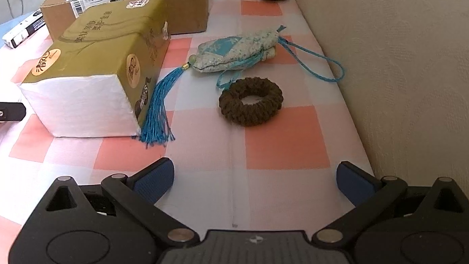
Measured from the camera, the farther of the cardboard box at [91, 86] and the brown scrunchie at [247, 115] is the brown scrunchie.
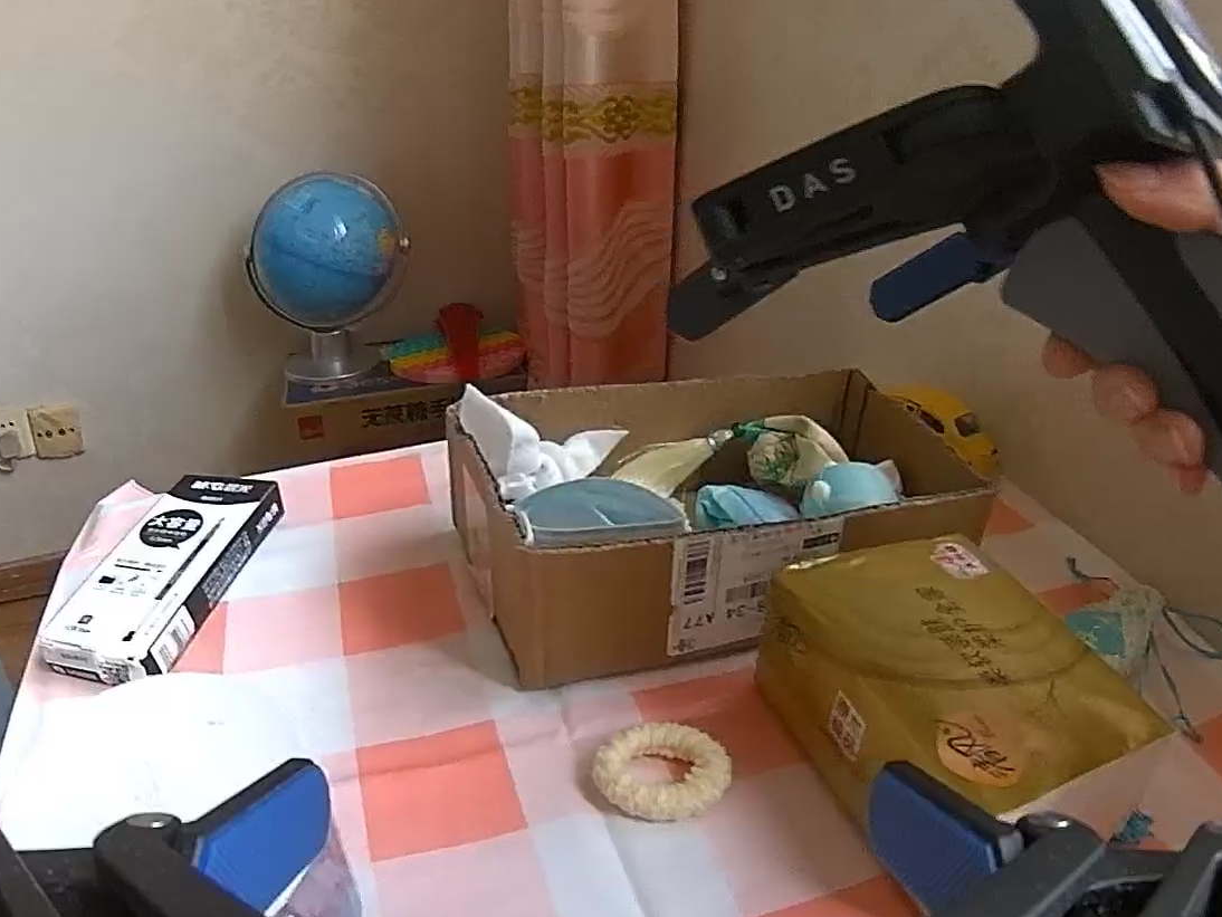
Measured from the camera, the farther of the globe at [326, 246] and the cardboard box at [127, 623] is the globe.
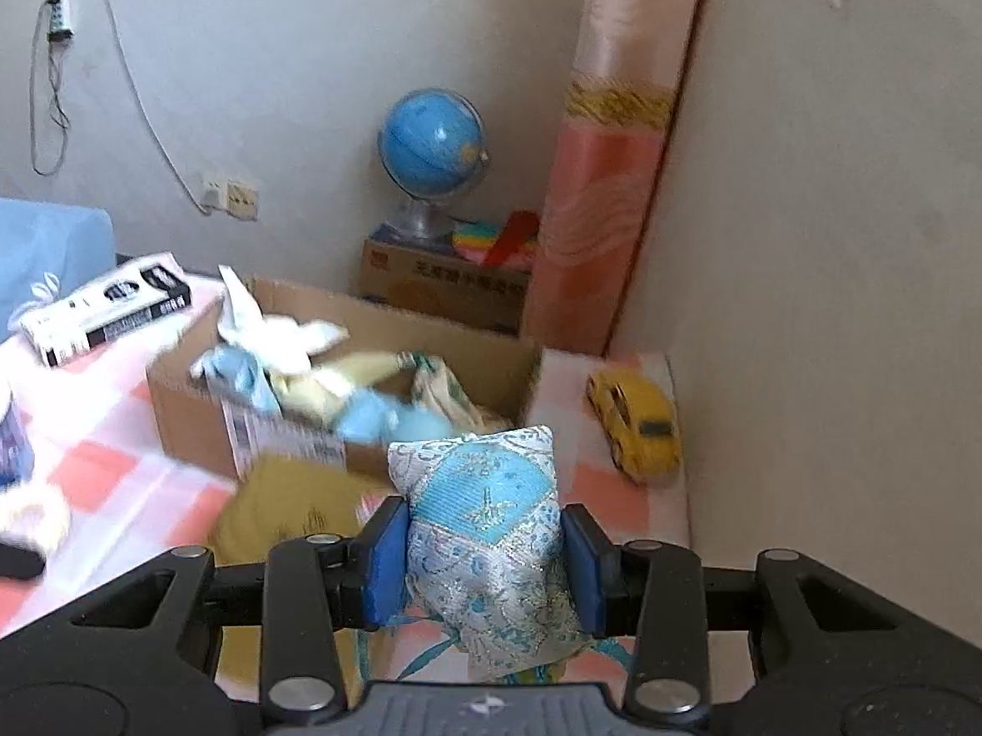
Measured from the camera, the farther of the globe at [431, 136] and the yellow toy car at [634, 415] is the globe.
